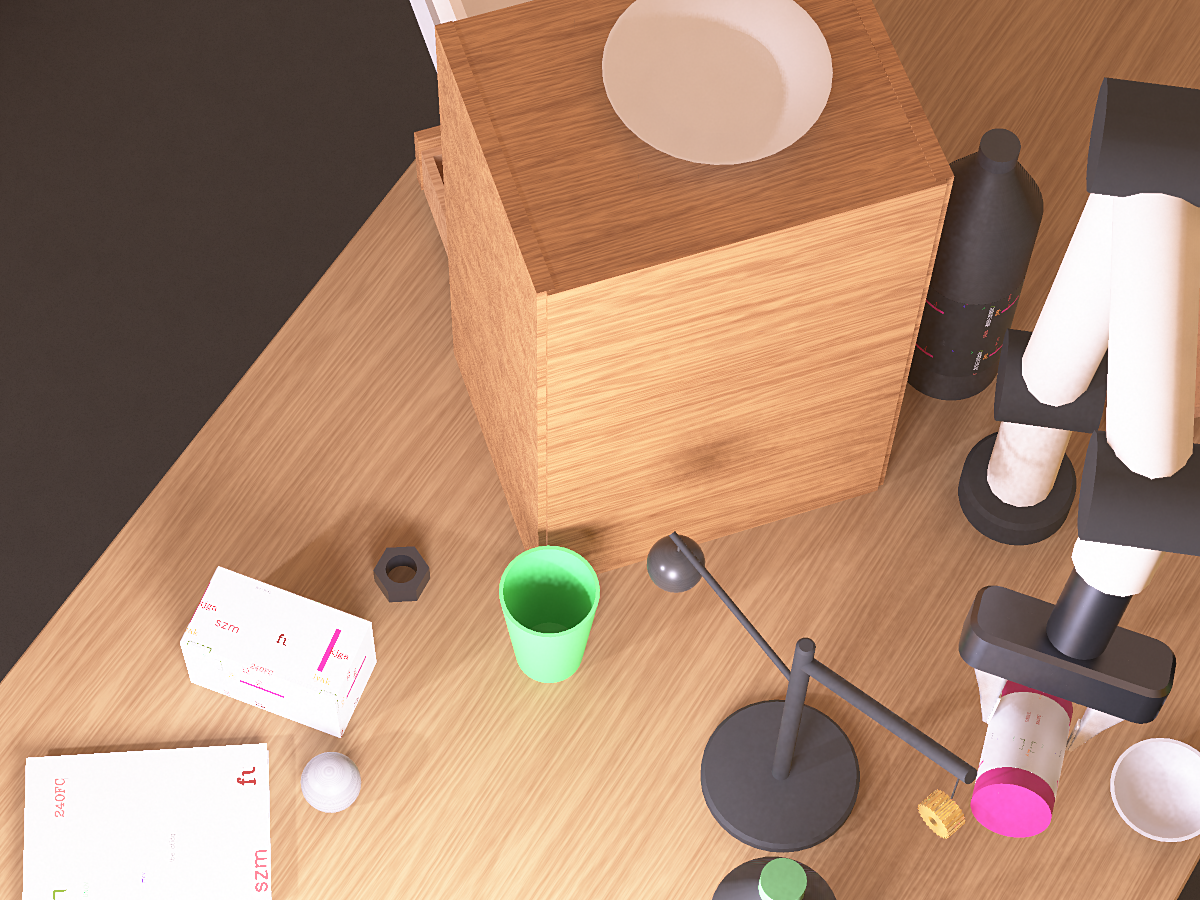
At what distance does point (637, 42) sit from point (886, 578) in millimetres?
544

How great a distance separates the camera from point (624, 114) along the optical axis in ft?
6.234

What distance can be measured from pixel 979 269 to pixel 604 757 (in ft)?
1.550

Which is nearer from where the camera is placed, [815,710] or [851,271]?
[851,271]

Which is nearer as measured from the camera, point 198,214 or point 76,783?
point 76,783

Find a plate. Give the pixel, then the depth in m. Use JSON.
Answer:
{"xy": [717, 76], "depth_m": 1.931}

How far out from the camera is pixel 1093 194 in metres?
1.771

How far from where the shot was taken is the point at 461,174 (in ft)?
6.651

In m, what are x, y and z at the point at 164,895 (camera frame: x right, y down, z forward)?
(-0.325, 0.333, 2.117)

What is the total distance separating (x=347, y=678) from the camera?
2143 mm

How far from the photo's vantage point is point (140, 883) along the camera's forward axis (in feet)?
6.957

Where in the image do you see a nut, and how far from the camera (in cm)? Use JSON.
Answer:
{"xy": [394, 561], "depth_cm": 225.2}

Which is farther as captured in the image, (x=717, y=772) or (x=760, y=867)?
(x=717, y=772)

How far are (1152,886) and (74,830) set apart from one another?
2.679ft

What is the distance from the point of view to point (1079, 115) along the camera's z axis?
2476mm

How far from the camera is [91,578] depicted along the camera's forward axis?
2254mm

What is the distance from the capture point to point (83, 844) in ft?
7.001

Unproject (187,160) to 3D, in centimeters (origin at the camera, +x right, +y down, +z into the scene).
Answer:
(-46.4, -32.6, 318.8)

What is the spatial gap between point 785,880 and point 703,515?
0.471 m
